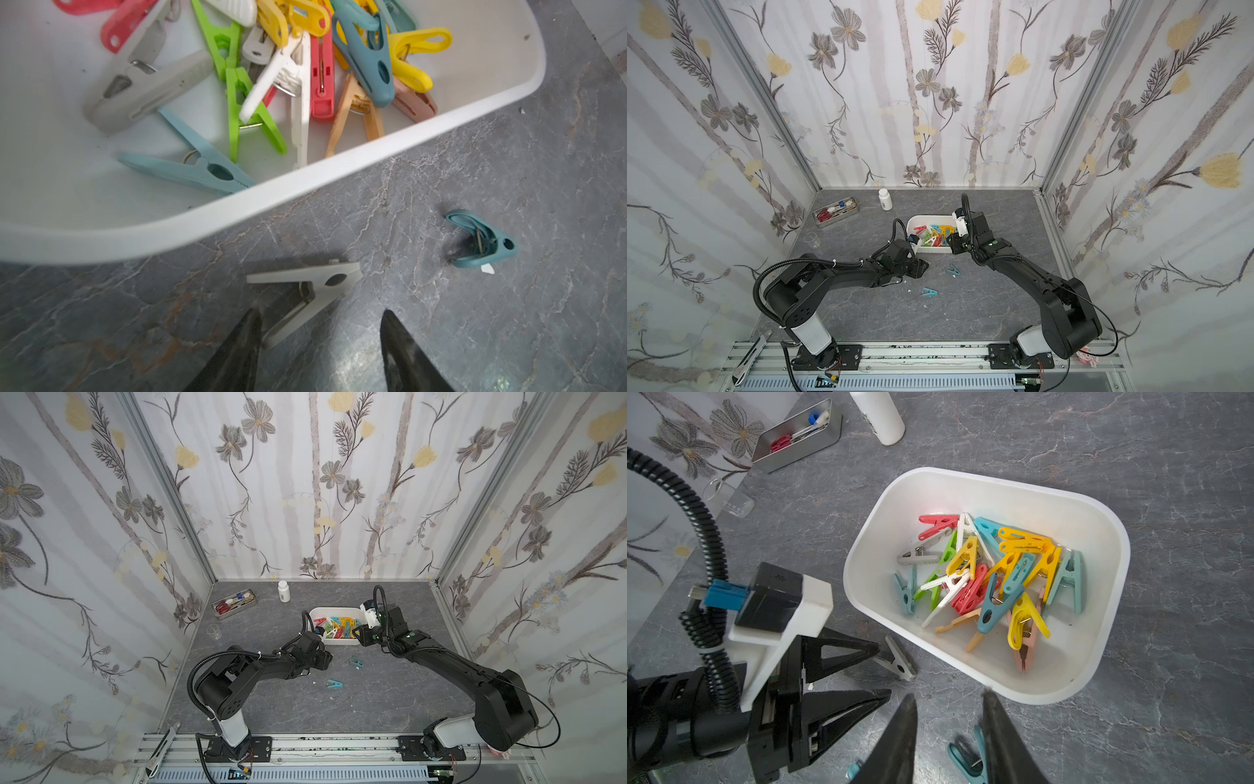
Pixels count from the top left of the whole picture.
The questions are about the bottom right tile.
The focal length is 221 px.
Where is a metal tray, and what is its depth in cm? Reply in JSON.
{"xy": [807, 446], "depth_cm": 44.7}
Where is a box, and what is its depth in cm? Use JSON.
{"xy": [1017, 500], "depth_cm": 21.9}
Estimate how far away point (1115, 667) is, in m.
0.194
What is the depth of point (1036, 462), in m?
0.286
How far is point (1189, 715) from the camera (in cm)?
17.1
